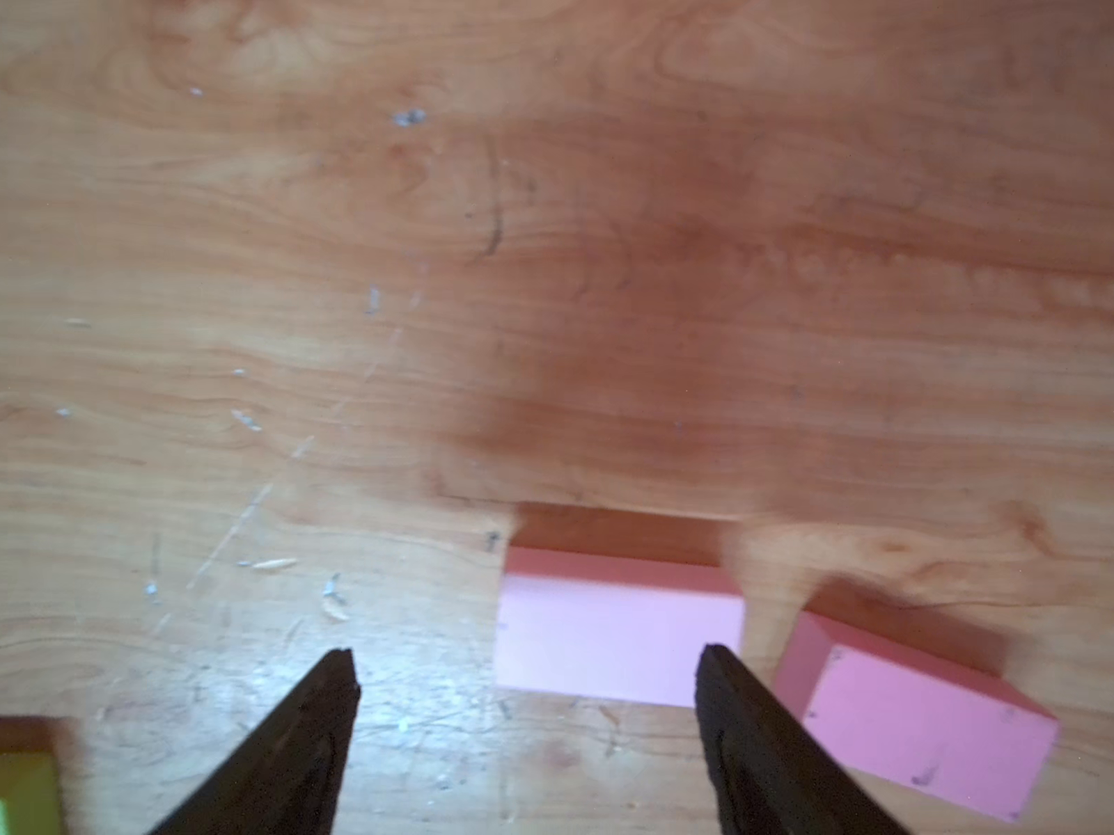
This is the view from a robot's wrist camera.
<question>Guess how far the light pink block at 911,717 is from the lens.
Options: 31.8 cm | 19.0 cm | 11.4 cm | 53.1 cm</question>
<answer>11.4 cm</answer>
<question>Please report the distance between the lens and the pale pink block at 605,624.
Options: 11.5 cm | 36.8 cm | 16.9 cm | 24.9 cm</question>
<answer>11.5 cm</answer>
